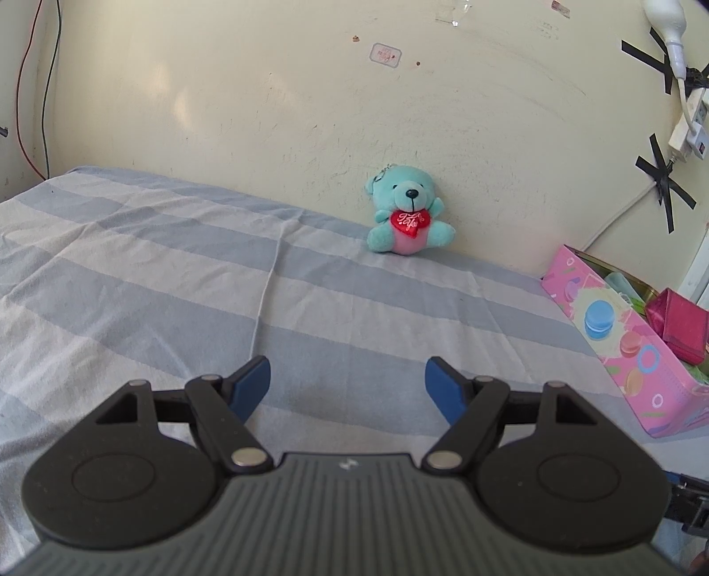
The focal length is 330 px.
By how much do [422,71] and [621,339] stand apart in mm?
376

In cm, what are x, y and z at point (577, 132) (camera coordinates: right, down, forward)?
(31.5, -20.9, 33.4)

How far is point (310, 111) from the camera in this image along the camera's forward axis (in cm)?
35.3

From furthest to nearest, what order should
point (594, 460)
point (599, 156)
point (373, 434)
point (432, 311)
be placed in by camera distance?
point (599, 156)
point (432, 311)
point (373, 434)
point (594, 460)

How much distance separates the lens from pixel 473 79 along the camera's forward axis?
0.319 m

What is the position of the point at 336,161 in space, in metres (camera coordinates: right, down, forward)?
(-0.013, -0.152, 0.386)

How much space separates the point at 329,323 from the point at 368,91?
0.277m

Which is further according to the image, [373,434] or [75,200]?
[75,200]

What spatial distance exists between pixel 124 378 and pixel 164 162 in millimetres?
354

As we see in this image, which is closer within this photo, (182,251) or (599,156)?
(182,251)

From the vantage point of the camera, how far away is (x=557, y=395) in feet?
0.256

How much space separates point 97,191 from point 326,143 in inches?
11.38

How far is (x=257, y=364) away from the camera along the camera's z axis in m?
0.124

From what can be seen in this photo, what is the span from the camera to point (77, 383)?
0.125 meters

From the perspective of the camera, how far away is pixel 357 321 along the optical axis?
0.239m

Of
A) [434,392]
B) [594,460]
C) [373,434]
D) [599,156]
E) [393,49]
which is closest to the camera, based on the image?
[594,460]

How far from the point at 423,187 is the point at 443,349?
19.4 centimetres

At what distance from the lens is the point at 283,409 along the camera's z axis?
16.0 centimetres

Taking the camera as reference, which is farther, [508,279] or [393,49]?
[508,279]

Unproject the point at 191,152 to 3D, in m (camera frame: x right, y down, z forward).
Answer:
(-0.204, -0.176, 0.378)

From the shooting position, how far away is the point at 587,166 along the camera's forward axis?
1.175ft

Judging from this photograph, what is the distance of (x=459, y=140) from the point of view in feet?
1.189

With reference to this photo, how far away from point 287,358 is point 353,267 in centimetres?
13.8
